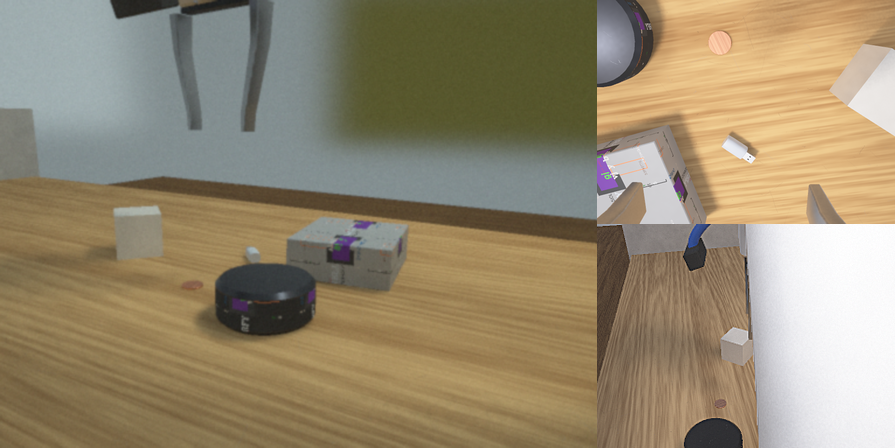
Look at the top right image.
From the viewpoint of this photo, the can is 8 inches away.
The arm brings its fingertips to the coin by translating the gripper 1 inch left, 2 inches up and 6 inches forward.
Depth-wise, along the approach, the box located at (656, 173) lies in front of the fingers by 4 inches.
